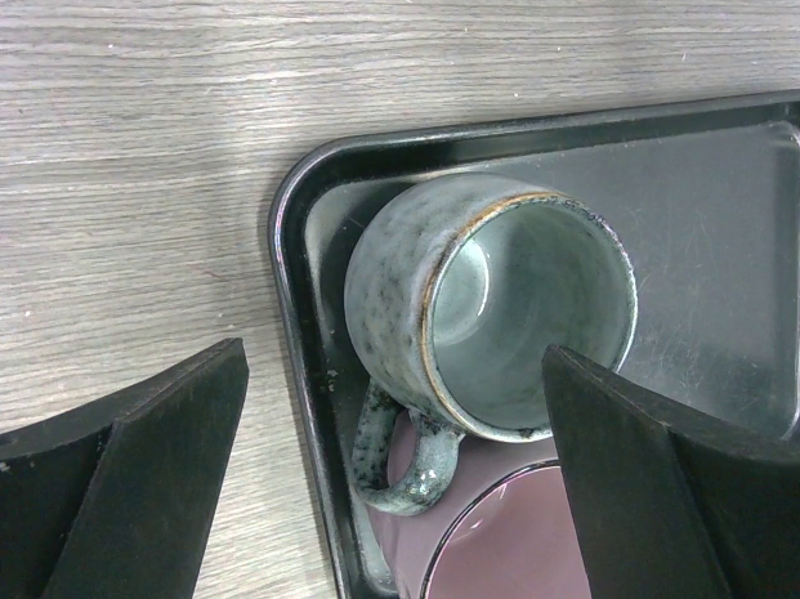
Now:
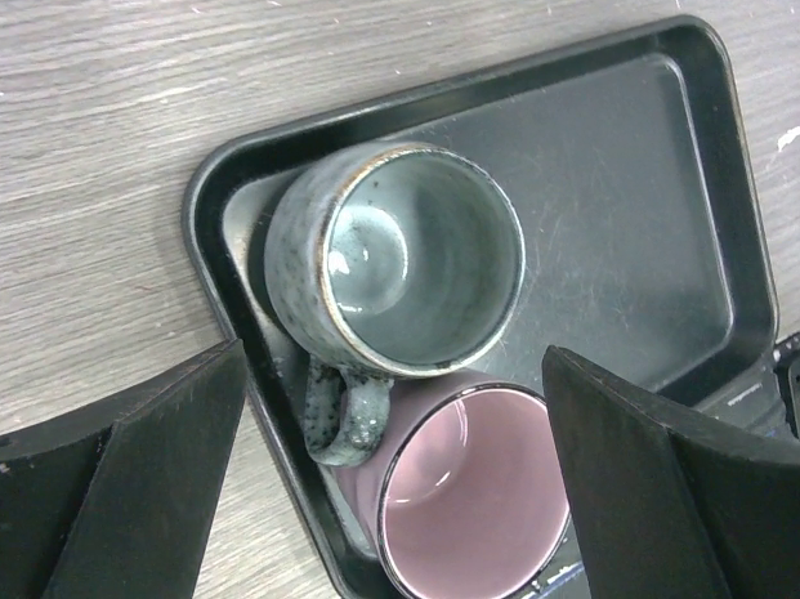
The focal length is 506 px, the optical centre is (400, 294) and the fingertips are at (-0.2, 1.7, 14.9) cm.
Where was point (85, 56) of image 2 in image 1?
[204, 21]
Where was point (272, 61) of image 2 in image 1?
[391, 60]
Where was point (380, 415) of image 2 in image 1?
[447, 472]
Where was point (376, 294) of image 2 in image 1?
[447, 325]
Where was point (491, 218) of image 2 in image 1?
[601, 279]
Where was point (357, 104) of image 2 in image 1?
[474, 124]
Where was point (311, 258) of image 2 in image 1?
[415, 295]
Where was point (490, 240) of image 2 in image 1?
[591, 300]
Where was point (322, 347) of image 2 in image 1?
[398, 385]
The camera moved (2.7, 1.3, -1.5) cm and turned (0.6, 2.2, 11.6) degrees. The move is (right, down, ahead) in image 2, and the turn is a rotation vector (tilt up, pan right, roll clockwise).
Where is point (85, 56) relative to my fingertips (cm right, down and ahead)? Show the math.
In image 1: (204, 21)
Lens distortion: small
With the camera's turn undone = (204, 21) rotated by (-0.6, -2.2, -11.6) degrees = (131, 70)
Parallax in x = 131 - 85 = 46 px
Pixels from centre = 131 - 400 = -269 px
Depth = (focal length · move right - pixels from centre · move ahead) / parallax = (506 · 2.7 - (-269) · (-1.5)) / 46 = (1366.2 - 403.5) / 46 = 962.7 / 46 = 20.9 cm
Right of the camera ≈ -13.2 cm
Down from the camera ≈ -10.1 cm
From the fingertips = (right, down, depth) - fingertips = (-13.2, -10.1, 20.9) - (-0.2, 1.7, 14.9) = (-13.0, -11.8, 6.0) cm
Between the fingers? no
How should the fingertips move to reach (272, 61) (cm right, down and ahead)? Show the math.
In image 1: (391, 60)
Lens distortion: small
With the camera's turn undone = (391, 60) rotated by (-0.6, -2.2, -11.6) degrees = (325, 74)
Parallax in x = 325 - 272 = 53 px
Pixels from centre = 325 - 400 = -75 px
Depth = (focal length · move right - pixels from centre · move ahead) / parallax = (506 · 2.7 - (-75) · (-1.5)) / 53 = (1366.2 - 112.5) / 53 = 1253.7 / 53 = 23.7 cm
Right of the camera ≈ -6.1 cm
Down from the camera ≈ -11.1 cm
From the fingertips = (right, down, depth) - fingertips = (-6.1, -11.1, 23.7) - (-0.2, 1.7, 14.9) = (-5.9, -12.8, 8.8) cm
Between the fingers? no
